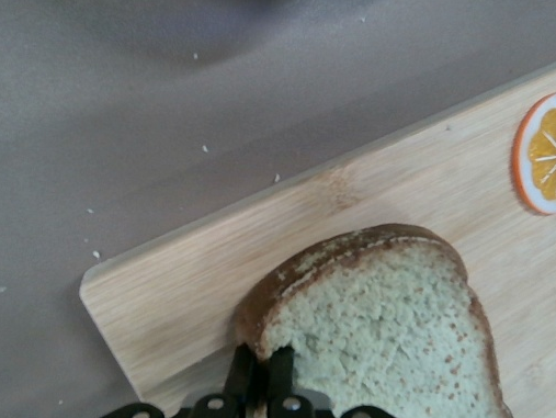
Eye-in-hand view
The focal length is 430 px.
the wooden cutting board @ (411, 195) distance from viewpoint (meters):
0.180
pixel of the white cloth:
No white cloth in view.
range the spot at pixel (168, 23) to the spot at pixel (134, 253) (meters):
0.082
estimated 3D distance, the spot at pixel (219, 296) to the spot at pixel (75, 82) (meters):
0.089
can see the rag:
False.
